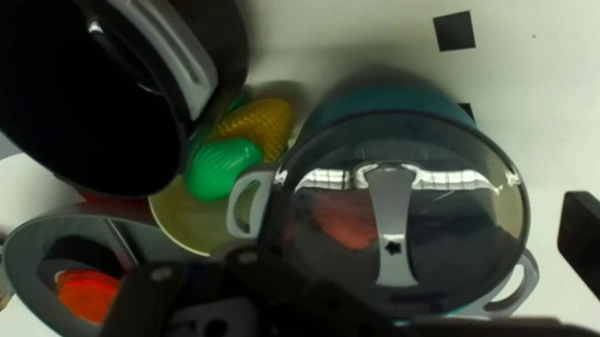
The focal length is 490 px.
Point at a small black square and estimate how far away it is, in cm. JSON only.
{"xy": [453, 24], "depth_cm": 25.1}
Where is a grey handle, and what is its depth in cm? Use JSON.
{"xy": [259, 174], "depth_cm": 22.6}
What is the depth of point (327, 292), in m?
0.096
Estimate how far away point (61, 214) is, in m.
0.317
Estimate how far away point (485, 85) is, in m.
0.268
